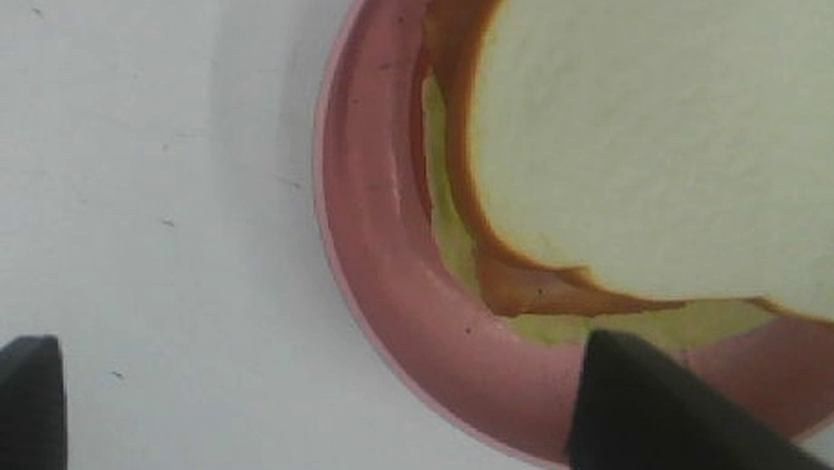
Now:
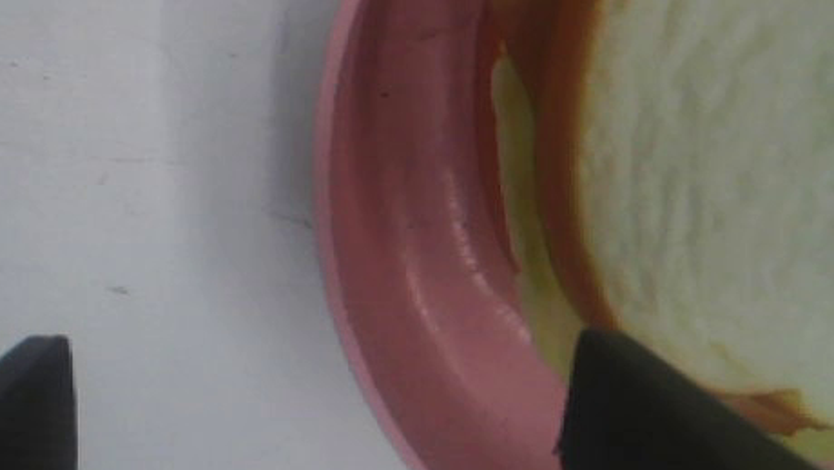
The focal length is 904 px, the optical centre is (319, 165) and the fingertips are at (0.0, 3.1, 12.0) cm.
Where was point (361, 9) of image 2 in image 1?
[348, 42]
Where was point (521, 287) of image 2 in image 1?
[434, 219]
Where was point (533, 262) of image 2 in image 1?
[442, 198]
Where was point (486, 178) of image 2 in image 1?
[415, 157]
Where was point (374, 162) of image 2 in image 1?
[346, 146]
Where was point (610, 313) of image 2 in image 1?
[483, 215]
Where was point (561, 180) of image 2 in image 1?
[459, 138]
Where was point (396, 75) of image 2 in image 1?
[363, 90]
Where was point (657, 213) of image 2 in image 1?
[510, 159]
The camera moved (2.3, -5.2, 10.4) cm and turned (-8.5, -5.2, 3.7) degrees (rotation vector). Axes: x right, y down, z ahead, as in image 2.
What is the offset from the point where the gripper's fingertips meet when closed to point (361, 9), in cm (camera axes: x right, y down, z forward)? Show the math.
Match in image 1: (348, 42)
Lens distortion: small
Corrected for the turn = (348, 42) rotated by (8.5, 5.2, -3.7) degrees = (420, -104)
Parallax in y = -104 - 9 = -113 px
Pixels from centre = -104 - 165 = -269 px
Depth = (focal length · move down - pixels from centre · move ahead) / parallax = (904 · (-5.2) - (-269) · 10.4) / (-113) = (-4700.8 - (-2797.6)) / (-113) = -1903.2 / (-113) = 16.8 cm
Right of the camera = (x - centre x) · depth / focal length = (361 - 319) · 16.8 / 904 = 0.8 cm
Down from the camera = (y - centre y) · depth / focal length = (9 - 165) · 16.8 / 904 = -2.9 cm
Offset = (right, down, depth) - fingertips = (0.8, -2.9, 16.8) - (0.0, 3.1, 12.0) = (0.8, -6.0, 4.8) cm
Is that point where the fingertips would close? no
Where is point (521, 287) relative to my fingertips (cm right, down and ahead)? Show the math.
Match in image 1: (434, 219)
Lens distortion: small
Corrected for the turn = (434, 219) rotated by (8.5, 5.2, -3.7) degrees = (518, 74)
Parallax in y = 74 - 287 = -213 px
Pixels from centre = 74 - 165 = -91 px
Depth = (focal length · move down - pixels from centre · move ahead) / parallax = (904 · (-5.2) - (-91) · 10.4) / (-213) = (-4700.8 - (-946.4)) / (-213) = -3754.4 / (-213) = 17.6 cm
Right of the camera = (x - centre x) · depth / focal length = (521 - 319) · 17.6 / 904 = 3.9 cm
Down from the camera = (y - centre y) · depth / focal length = (287 - 165) · 17.6 / 904 = 2.4 cm
Offset = (right, down, depth) - fingertips = (3.9, 2.4, 17.6) - (0.0, 3.1, 12.0) = (3.9, -0.7, 5.6) cm
Is that point where the fingertips would close? no
